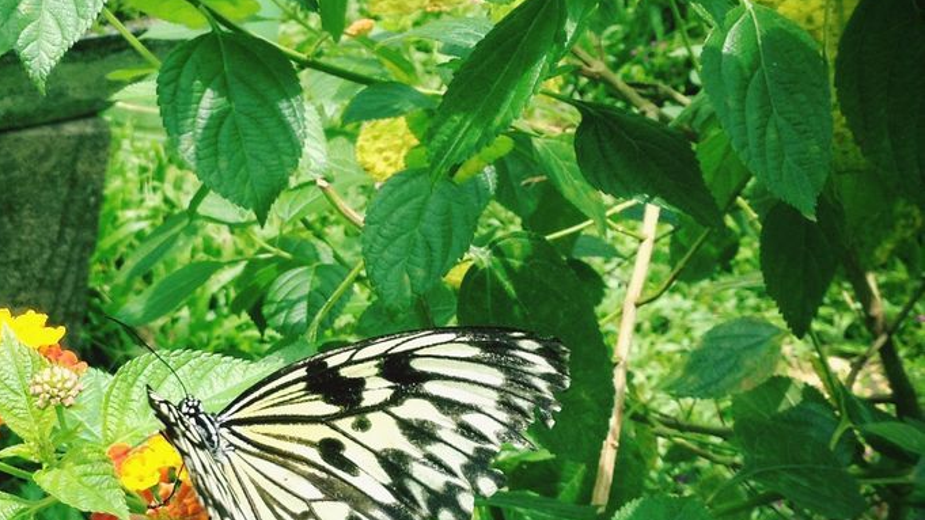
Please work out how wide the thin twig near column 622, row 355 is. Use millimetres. 3
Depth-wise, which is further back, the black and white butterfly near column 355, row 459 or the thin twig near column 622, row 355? thin twig
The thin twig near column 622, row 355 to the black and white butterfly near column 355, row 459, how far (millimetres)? 124
